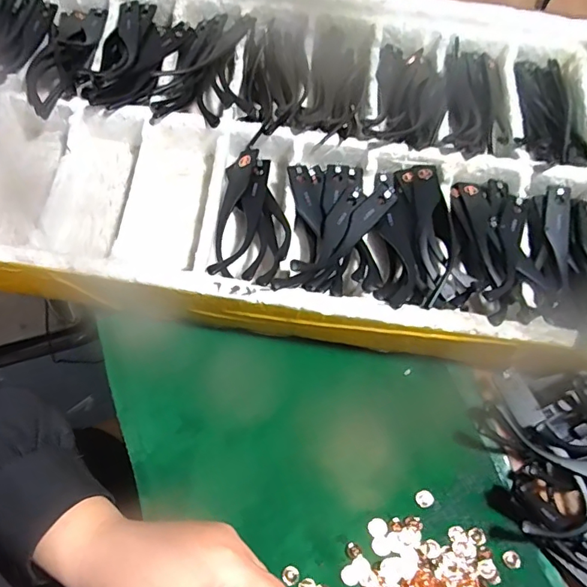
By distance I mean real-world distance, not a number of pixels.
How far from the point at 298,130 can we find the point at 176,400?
0.26 m

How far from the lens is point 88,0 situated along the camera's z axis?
0.53 metres

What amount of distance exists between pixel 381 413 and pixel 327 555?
122 millimetres

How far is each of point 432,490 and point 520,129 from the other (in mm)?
351

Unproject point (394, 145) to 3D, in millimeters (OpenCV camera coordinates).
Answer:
(83, -125, 476)

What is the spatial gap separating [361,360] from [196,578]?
24.8 cm

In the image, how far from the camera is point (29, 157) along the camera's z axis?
0.45 metres

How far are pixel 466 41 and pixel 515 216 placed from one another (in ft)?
0.70

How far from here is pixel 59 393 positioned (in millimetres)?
1073

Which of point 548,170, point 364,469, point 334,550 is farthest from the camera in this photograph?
point 548,170

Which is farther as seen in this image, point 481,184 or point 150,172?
point 481,184

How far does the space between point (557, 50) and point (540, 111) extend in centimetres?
7.9

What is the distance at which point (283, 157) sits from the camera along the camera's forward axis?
47.6 cm

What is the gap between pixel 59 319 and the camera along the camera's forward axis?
104.4cm

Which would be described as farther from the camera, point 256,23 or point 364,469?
point 256,23

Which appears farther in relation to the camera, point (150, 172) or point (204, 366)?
point (150, 172)

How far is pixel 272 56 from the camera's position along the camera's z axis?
1.745ft

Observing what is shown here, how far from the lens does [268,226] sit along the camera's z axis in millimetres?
430

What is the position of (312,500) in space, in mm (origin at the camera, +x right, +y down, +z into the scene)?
(13, 163, 359)

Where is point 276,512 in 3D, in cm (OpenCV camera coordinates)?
(-1.4, 17.0, 34.9)

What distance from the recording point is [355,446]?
0.39 m

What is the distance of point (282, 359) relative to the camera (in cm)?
40.6

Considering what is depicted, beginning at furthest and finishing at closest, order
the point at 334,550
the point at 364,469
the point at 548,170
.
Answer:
the point at 548,170 > the point at 364,469 > the point at 334,550
